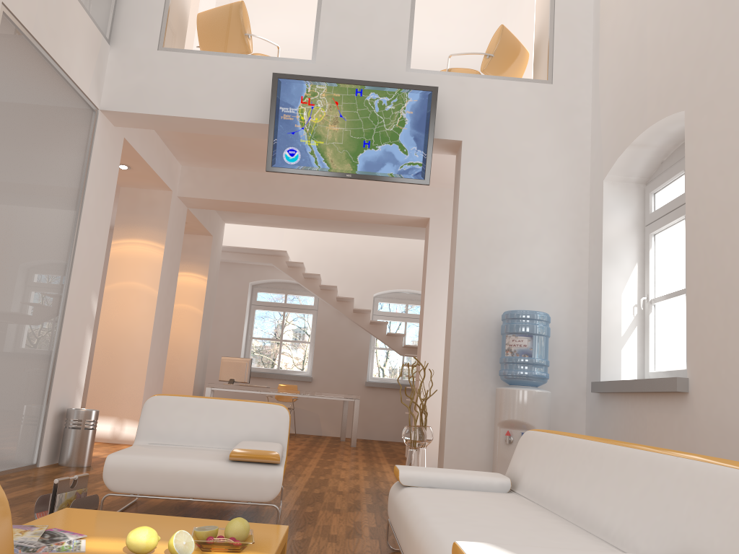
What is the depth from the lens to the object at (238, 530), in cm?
245.7
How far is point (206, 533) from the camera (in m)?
2.387
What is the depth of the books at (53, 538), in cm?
229.7
